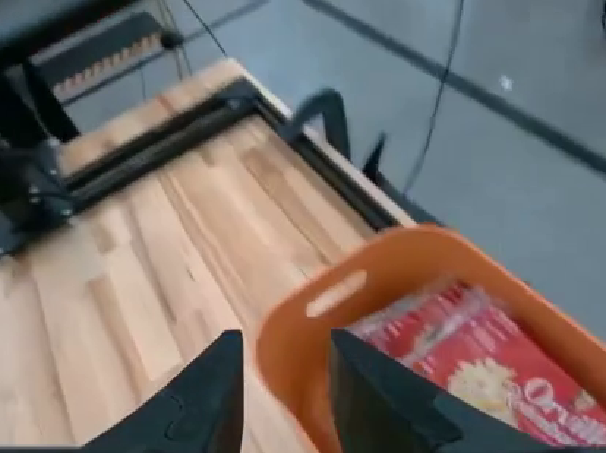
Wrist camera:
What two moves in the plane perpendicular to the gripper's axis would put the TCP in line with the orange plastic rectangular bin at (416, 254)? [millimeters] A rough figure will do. 128 millimeters to the right and 71 millimeters down
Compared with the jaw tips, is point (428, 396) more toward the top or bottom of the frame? bottom
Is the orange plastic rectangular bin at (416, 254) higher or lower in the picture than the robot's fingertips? higher
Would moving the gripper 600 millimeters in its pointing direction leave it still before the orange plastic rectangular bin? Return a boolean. false
